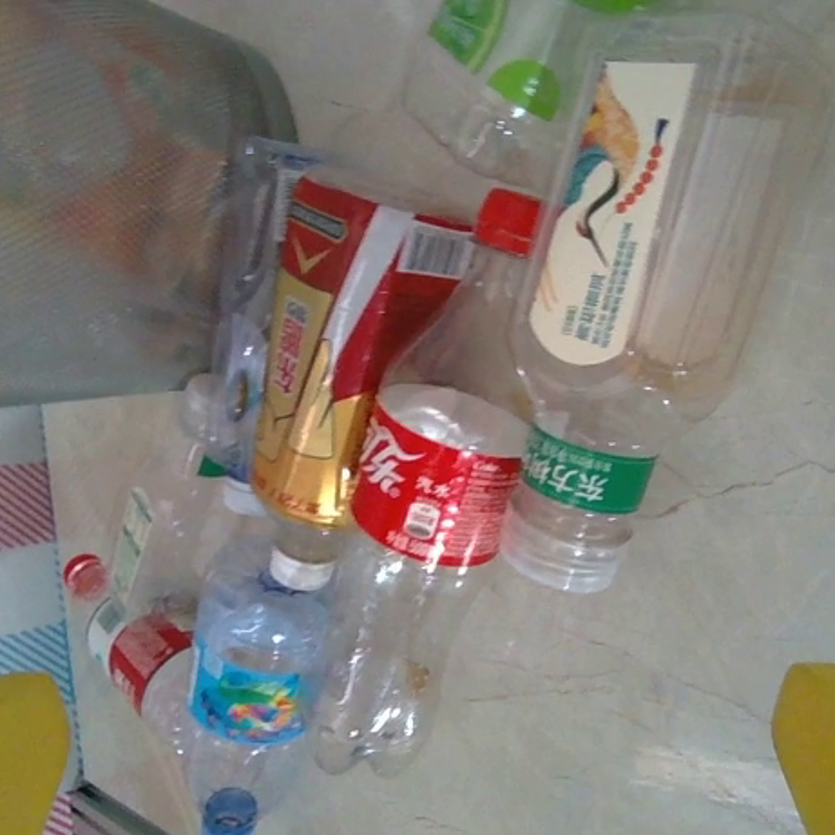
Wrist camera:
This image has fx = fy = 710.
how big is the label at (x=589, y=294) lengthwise approximately 7.7 cm
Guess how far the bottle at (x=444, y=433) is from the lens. approximately 23.7 cm
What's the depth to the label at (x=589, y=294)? approximately 19.1 cm
